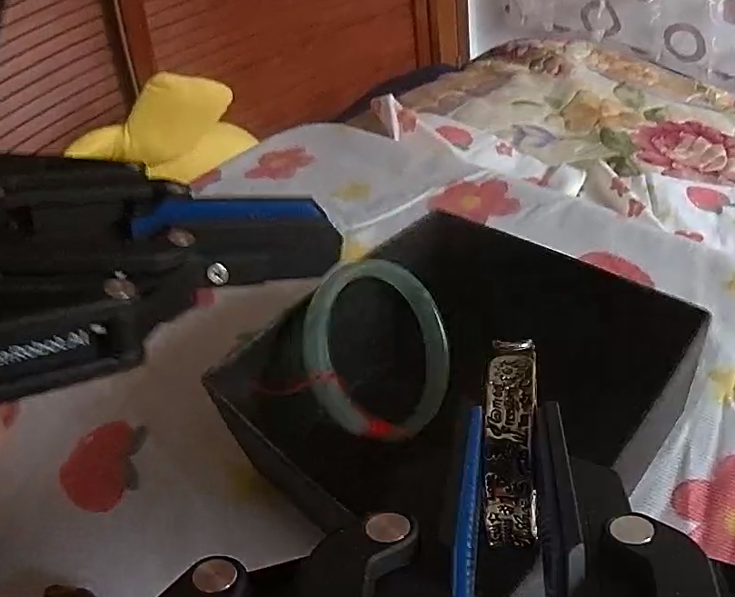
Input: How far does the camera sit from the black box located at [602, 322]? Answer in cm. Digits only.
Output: 18.3
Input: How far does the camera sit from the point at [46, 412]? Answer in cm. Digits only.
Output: 27.3
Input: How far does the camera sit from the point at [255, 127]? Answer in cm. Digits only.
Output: 100.9
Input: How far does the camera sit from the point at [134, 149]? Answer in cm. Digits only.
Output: 65.7
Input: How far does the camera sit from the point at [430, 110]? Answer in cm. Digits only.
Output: 101.7
